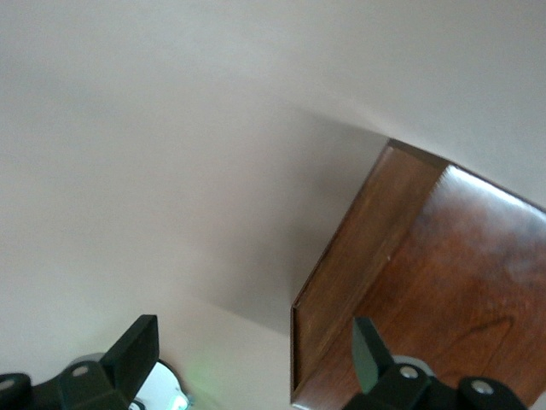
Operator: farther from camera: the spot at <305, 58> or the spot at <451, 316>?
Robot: the spot at <305, 58>
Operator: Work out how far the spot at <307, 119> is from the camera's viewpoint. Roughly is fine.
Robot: 20 inches
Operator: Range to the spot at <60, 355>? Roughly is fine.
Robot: 27 inches
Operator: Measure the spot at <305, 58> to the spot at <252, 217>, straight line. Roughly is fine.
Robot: 10 inches
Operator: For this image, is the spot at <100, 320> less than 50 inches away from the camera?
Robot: yes
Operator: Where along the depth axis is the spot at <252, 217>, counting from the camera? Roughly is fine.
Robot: 22 inches
